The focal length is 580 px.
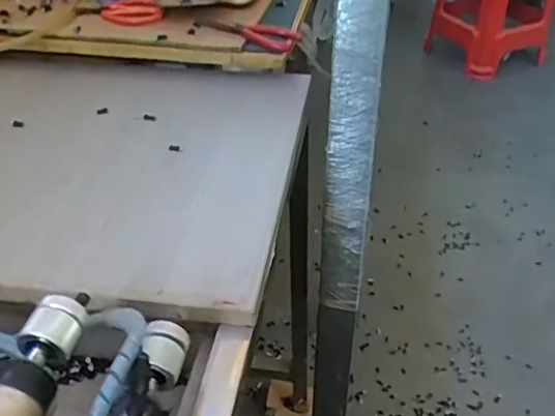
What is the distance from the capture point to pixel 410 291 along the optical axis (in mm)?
1389

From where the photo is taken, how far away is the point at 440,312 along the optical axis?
1333 mm

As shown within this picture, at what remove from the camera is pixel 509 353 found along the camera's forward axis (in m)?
1.235

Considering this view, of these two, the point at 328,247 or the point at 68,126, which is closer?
the point at 68,126

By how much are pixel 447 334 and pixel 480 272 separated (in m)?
0.231

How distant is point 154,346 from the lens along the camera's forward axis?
1.154 feet

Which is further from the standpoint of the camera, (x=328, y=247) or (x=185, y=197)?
(x=328, y=247)

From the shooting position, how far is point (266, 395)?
111.0cm

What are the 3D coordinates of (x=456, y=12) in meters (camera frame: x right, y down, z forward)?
(0.693, -0.757, 2.254)

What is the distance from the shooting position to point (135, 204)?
51.0 cm

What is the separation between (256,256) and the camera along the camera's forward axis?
1.448ft

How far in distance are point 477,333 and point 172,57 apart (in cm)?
93.5

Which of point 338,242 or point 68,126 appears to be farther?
point 338,242

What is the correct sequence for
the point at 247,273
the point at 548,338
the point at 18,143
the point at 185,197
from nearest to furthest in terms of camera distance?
the point at 247,273 → the point at 185,197 → the point at 18,143 → the point at 548,338

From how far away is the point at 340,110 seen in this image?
0.603 m

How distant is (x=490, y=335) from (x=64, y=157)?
101.2 centimetres

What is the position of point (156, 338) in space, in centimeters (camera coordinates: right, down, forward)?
(-7.3, 8.0, 35.3)

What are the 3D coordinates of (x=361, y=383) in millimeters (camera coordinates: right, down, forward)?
(170, 353, 1168)

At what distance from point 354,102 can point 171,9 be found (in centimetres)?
28.6

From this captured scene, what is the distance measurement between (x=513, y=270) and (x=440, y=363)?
35.7 cm

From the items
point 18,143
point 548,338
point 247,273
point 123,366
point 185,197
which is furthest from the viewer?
point 548,338

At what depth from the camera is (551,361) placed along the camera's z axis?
48.51 inches

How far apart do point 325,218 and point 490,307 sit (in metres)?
0.803
